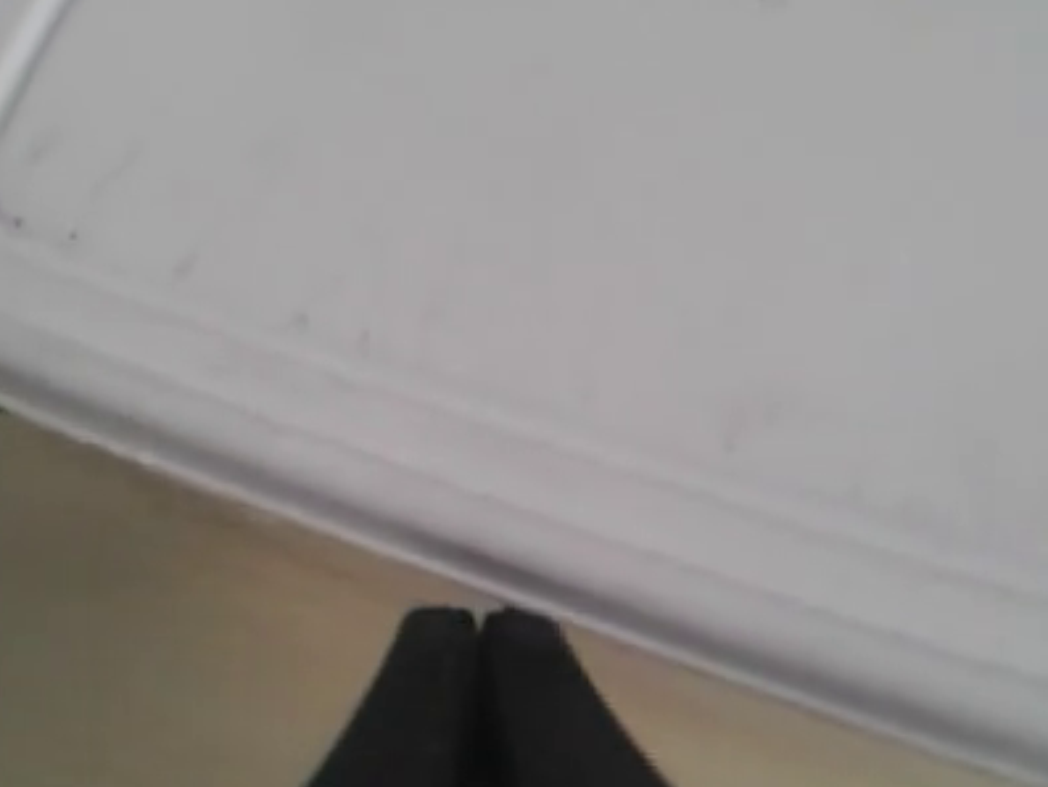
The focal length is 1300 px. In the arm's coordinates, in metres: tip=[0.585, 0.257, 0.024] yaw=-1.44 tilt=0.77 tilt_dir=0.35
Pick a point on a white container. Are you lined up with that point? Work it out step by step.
White container: pixel (716, 204)
Going straight down, the gripper lands at: (480, 707)
Error right in the image ≈ 0.024 m
Error up in the image ≈ 0.048 m
Image right, in the arm's axes = (cos(yaw), sin(yaw)) = (cos(-1.44), sin(-1.44)) = (0.130, -0.991)
Image up, in the arm's axes = (-sin(yaw), cos(yaw)) = (0.991, 0.130)
Move = error right × image right + error up × image up = 0.024 × (0.130, -0.991) + 0.048 × (0.991, 0.130) = (0.051, -0.018) m
New position = tip + move = (0.585, 0.257) + (0.051, -0.018) = (0.636, 0.239) m
Distance to move = √(0.051² + (-0.018)²) = 0.054 m
Lined up (within 0.02 m)? 0.054 ≥ 0.02, so no
